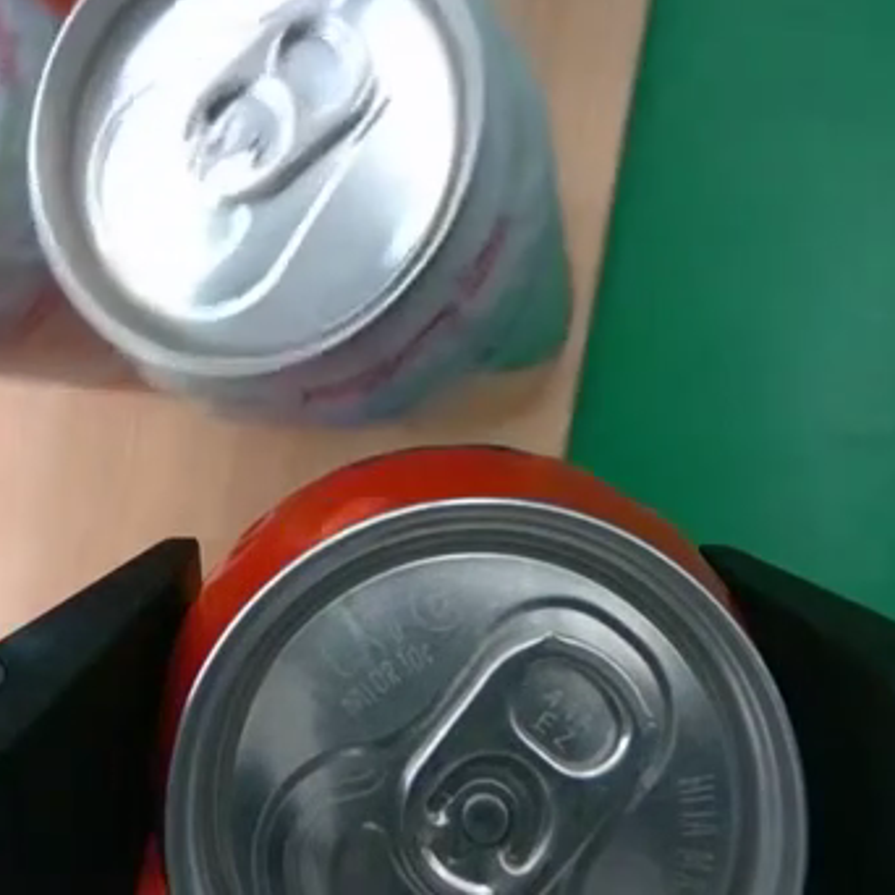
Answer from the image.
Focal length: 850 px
Question: how far to the orange Fanta can at pixel [482, 713] from the fingertips
Reply in plain English.
Answer: The gap between the jaw tips and the orange Fanta can at pixel [482, 713] is about 3.5 cm.

